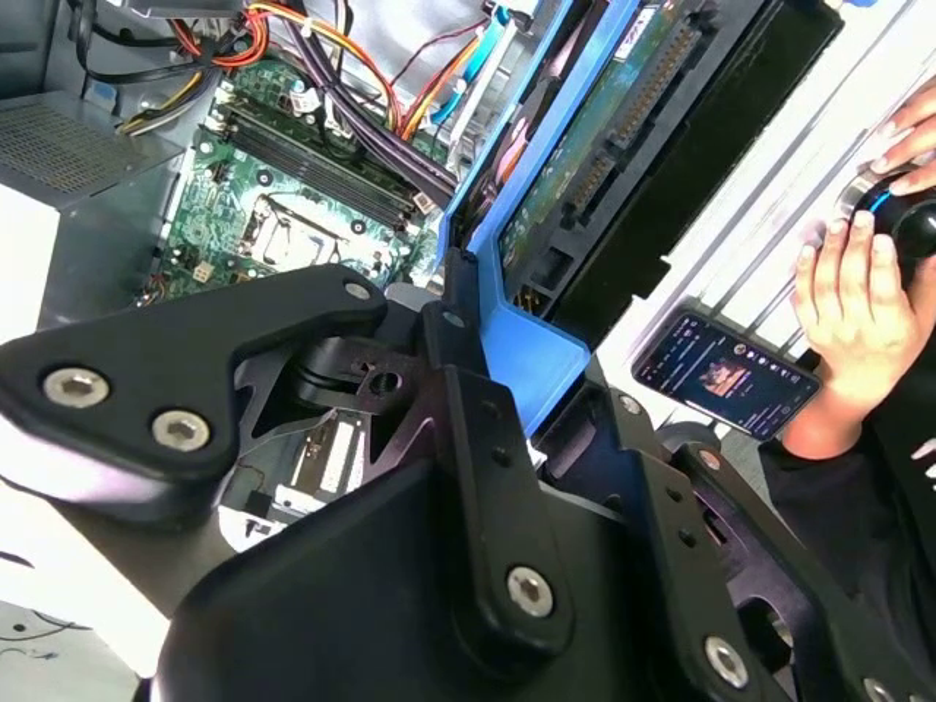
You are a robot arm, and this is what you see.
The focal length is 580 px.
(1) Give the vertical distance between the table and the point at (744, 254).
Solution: Its height is 0.0in.
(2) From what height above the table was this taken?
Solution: The camera is at 17.3in.
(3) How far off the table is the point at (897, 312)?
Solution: Its height is 2.5in.
